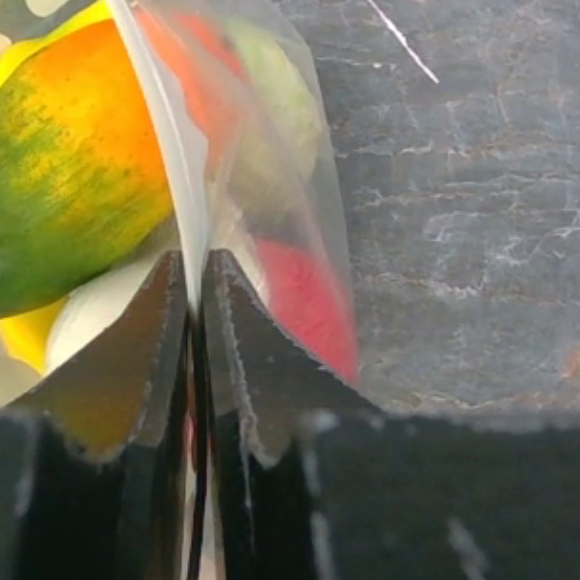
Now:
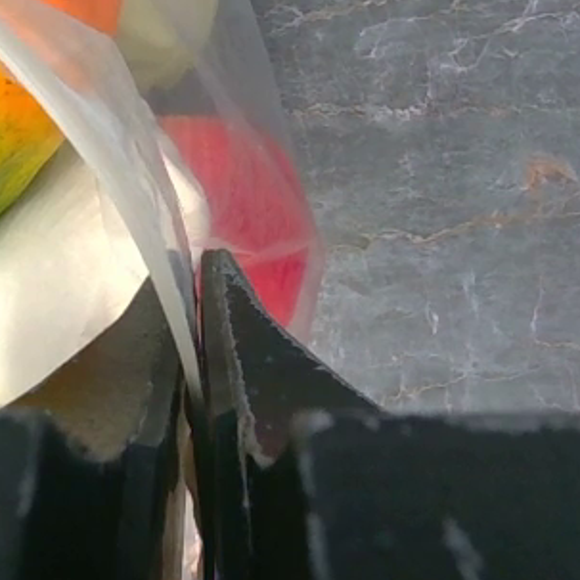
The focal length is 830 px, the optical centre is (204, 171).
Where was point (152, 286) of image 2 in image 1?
moved
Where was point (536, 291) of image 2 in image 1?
hidden
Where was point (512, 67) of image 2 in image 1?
[559, 267]
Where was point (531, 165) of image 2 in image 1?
[572, 355]
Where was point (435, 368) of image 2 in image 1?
hidden
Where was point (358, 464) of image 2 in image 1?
on the gripper
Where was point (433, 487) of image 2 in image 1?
on the gripper
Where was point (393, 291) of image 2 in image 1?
hidden
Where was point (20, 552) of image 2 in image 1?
on the gripper
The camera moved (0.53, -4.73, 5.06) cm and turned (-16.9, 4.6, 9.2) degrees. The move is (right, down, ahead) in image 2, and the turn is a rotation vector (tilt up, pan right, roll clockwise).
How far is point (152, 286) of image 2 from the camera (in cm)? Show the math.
Same point in image 1: it moved, so can't triangulate
Estimated depth: about 11.8 cm
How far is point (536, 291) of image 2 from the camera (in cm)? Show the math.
Same point in image 1: hidden, so can't triangulate
Estimated depth: about 30.4 cm
